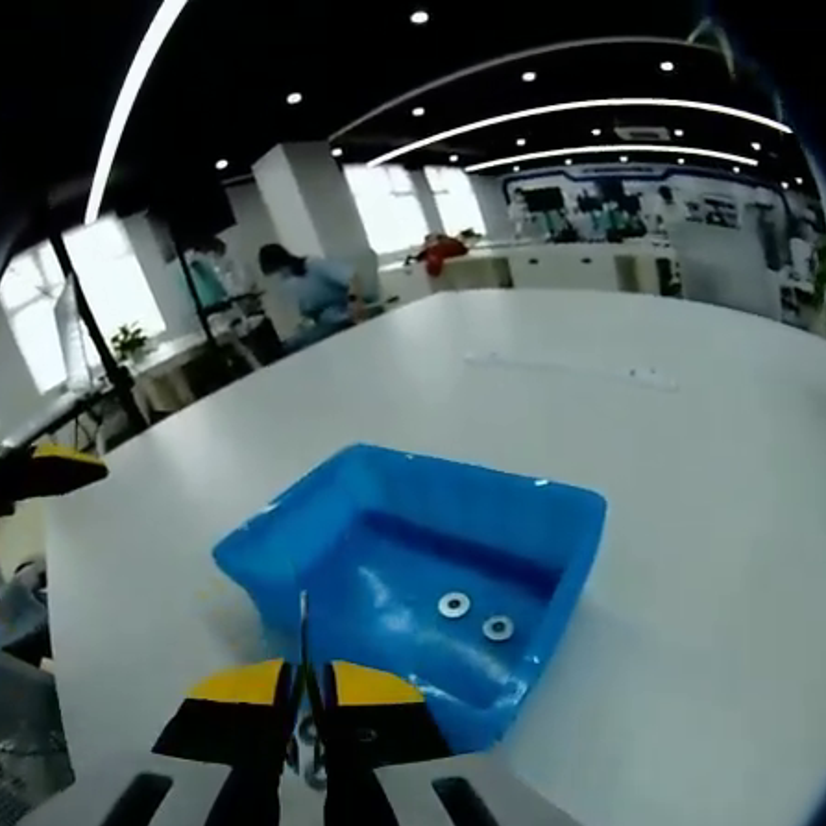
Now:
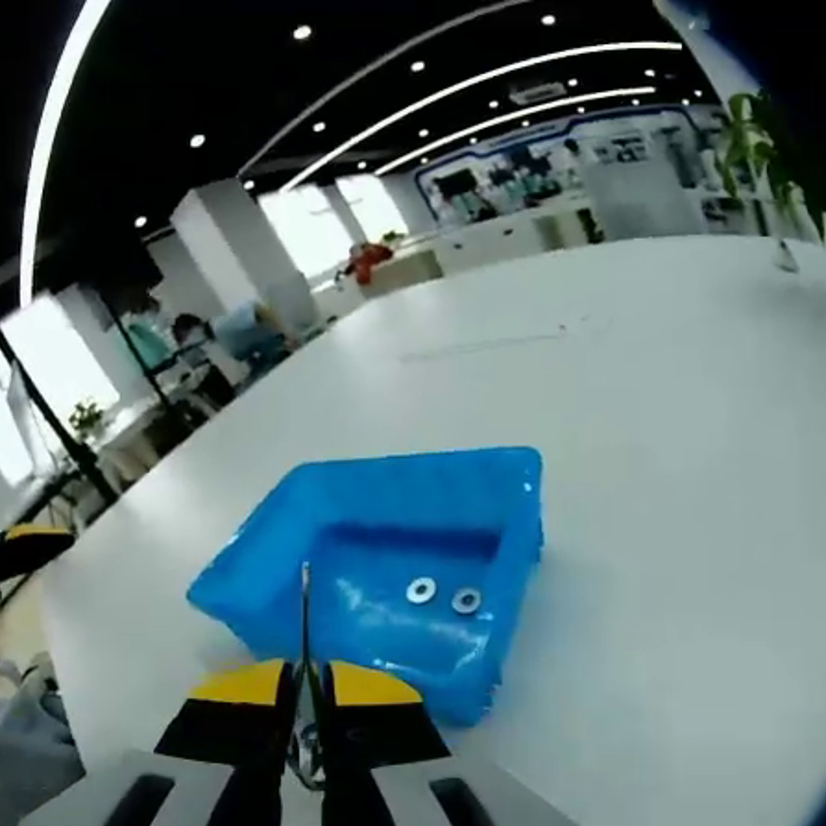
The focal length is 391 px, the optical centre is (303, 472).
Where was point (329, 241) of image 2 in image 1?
[406, 224]
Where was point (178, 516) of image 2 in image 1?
[209, 464]
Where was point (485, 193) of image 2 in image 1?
[569, 215]
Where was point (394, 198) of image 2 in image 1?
[479, 198]
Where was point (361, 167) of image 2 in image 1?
[452, 160]
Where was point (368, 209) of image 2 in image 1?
[451, 202]
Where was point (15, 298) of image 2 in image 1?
[81, 215]
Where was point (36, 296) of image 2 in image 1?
[101, 216]
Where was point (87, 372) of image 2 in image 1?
[139, 298]
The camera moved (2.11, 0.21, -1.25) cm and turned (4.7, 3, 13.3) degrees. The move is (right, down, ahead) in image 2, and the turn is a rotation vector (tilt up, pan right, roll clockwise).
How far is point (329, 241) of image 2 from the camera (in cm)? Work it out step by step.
Match in image 1: (406, 224)
Lens distortion: too large to triangulate
Depth: about 490.9 cm
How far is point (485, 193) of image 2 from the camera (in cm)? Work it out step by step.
Match in image 1: (569, 215)
Lens distortion: too large to triangulate
Depth: about 380.7 cm
